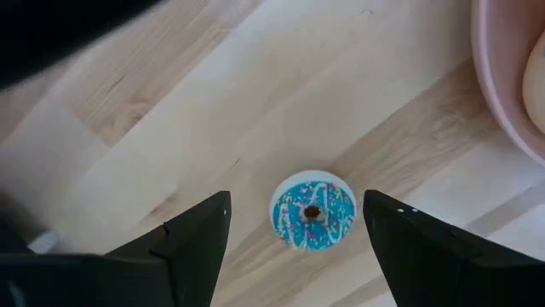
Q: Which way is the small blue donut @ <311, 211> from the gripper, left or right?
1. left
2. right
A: 2. right
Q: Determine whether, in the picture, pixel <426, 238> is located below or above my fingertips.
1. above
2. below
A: 2. below
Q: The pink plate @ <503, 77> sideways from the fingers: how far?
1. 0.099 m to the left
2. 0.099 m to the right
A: 2. 0.099 m to the right
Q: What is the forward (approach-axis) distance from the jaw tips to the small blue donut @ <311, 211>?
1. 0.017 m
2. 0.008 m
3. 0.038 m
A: 3. 0.038 m
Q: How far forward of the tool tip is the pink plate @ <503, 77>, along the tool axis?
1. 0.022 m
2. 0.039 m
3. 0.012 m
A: 2. 0.039 m
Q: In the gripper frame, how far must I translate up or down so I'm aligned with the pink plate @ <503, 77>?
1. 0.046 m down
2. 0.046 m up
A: 2. 0.046 m up
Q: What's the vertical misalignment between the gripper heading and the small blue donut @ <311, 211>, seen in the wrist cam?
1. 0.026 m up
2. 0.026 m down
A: 2. 0.026 m down
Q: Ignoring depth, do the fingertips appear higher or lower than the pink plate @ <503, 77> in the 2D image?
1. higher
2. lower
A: 2. lower
